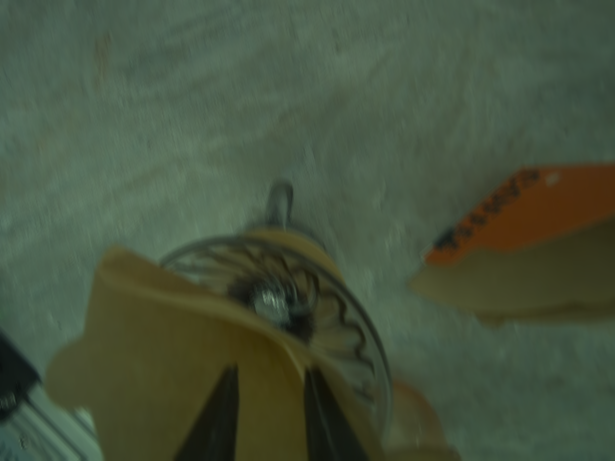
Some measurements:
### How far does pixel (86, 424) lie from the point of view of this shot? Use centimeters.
27.9 cm or so.

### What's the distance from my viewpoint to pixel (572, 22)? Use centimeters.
I'd say 26.5 cm.

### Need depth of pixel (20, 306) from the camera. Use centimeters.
The camera is 27.2 cm from pixel (20, 306).

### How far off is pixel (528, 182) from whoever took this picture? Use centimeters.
23.9 cm or so.

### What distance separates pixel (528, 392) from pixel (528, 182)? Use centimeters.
Straight line: 18.4 cm.

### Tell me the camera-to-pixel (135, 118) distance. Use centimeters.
Maybe 26.3 cm.

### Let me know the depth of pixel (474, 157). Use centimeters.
Roughly 27.0 cm from the viewpoint.

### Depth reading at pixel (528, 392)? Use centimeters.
It's about 28.3 cm away.

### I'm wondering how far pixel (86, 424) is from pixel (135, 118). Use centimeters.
approx 33.0 cm

